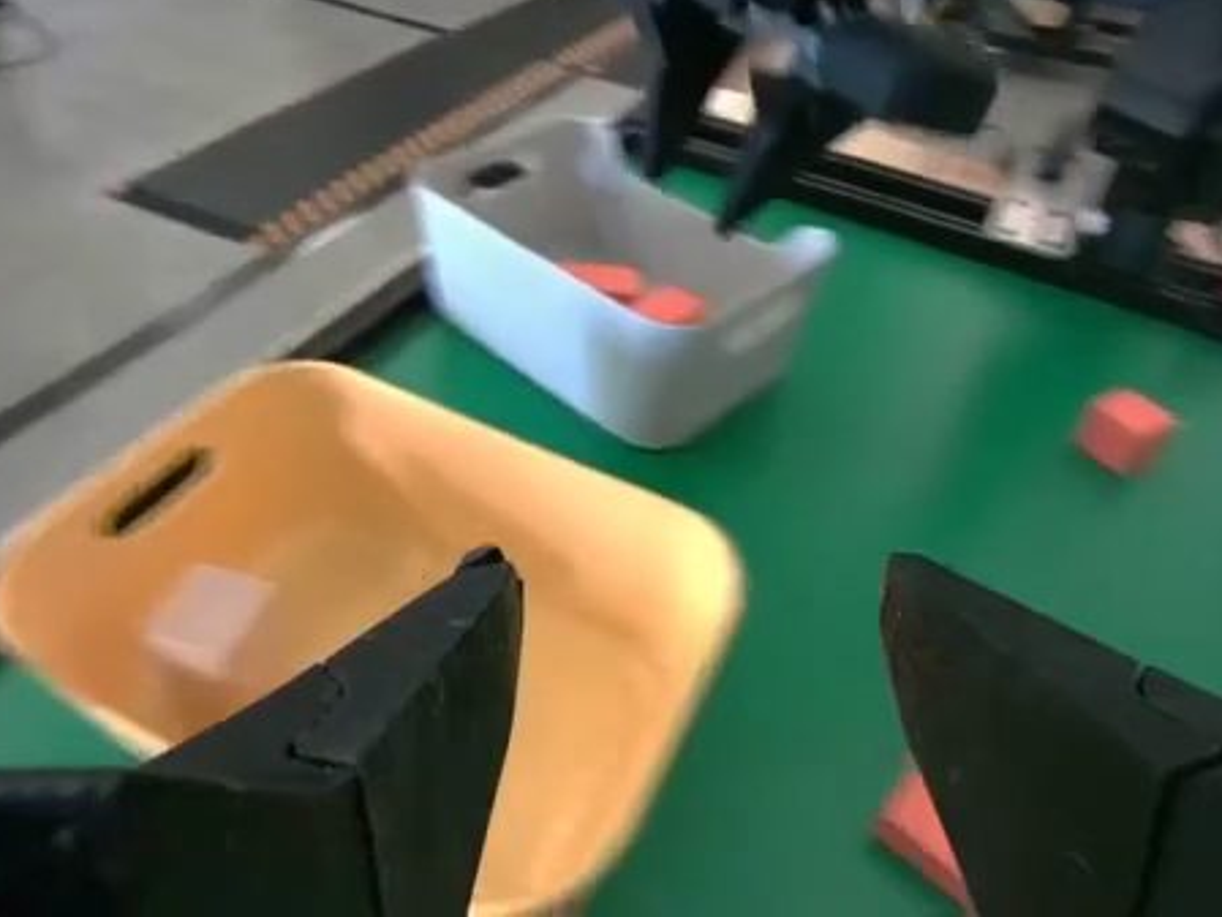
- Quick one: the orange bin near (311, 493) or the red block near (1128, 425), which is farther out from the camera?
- The red block sits farther back.
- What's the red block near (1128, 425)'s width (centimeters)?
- The red block near (1128, 425): about 3.8 cm.
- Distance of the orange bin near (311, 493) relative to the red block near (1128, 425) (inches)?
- Best guess: 15.5 in.
